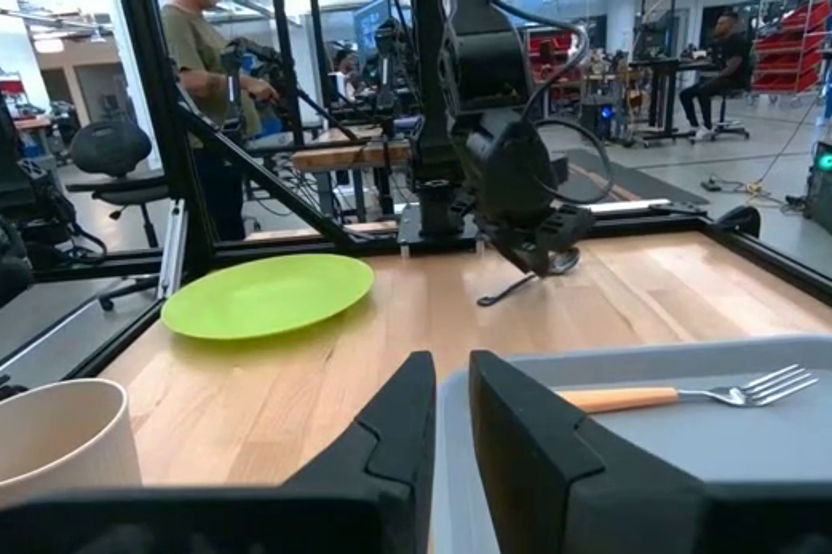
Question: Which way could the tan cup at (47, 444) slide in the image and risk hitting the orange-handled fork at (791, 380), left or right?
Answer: Right.

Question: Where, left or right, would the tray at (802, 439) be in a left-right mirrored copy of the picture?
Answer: Left.

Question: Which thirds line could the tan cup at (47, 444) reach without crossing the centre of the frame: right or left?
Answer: Left.

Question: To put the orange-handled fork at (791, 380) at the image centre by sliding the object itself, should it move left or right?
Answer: Left.

